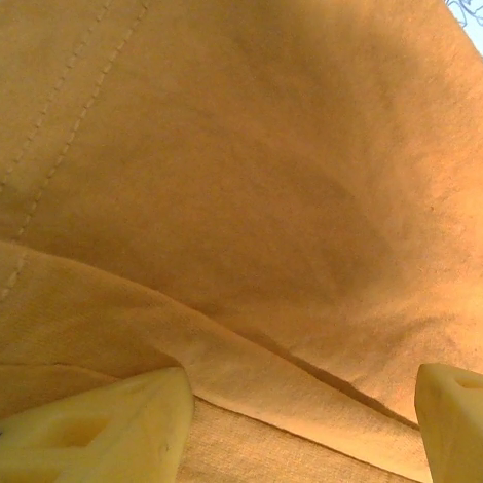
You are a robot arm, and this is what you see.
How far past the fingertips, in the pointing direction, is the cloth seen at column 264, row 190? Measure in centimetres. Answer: It's 2.8cm.
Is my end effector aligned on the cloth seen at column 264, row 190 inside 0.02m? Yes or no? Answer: No.
